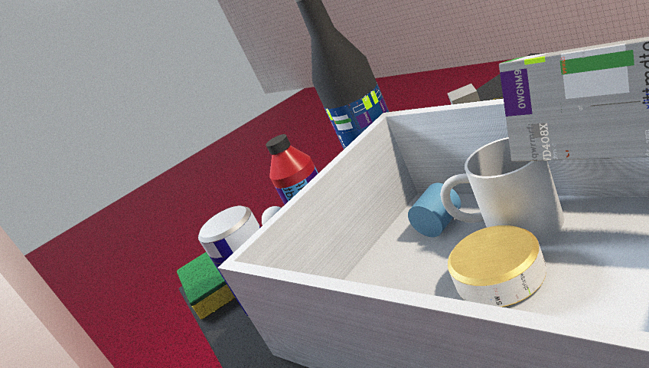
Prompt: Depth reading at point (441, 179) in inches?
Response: About 27.7 in.

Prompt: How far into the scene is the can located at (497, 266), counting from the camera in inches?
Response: About 19.7 in.

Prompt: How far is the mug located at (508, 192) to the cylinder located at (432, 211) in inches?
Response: About 4.1 in.

